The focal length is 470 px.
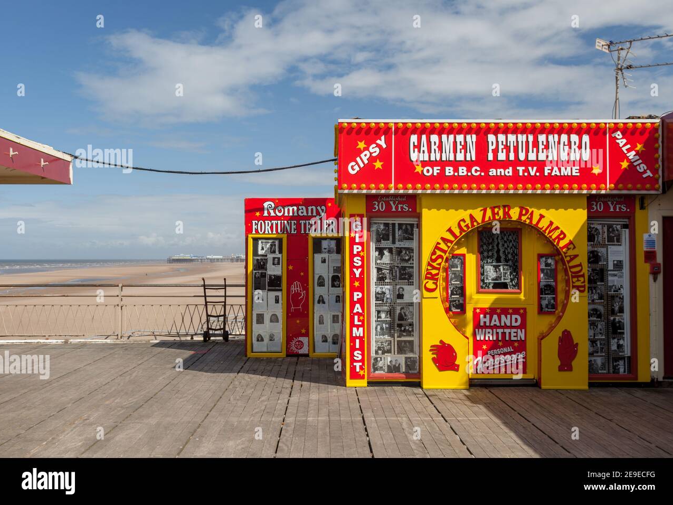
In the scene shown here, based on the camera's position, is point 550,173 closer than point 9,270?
Yes

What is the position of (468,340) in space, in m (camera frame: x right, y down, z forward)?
(2.32, 1.54, 8.22)

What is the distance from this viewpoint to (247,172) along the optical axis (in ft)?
41.8

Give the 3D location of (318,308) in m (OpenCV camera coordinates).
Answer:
(-0.41, 1.29, 10.85)

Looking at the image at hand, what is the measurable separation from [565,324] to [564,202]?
6.90ft

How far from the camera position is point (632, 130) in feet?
26.7

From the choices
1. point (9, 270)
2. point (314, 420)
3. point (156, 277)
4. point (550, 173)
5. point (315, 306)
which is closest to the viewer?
point (314, 420)

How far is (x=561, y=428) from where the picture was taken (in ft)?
20.2

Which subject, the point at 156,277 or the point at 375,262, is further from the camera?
the point at 156,277

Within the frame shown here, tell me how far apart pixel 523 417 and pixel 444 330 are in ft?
6.41

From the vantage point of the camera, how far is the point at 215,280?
45.6 m

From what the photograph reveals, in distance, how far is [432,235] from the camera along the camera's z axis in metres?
8.21

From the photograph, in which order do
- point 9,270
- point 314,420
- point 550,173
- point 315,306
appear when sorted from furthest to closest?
point 9,270 > point 315,306 > point 550,173 > point 314,420

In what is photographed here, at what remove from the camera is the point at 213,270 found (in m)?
70.8

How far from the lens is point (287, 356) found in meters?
10.9

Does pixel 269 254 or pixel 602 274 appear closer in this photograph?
pixel 602 274

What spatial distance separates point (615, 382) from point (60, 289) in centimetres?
3961

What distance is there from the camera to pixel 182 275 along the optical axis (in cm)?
5532

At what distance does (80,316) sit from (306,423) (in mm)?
18158

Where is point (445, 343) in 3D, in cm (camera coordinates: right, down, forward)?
(189, 157, 816)

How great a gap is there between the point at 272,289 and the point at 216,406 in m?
4.01

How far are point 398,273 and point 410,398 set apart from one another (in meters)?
2.17
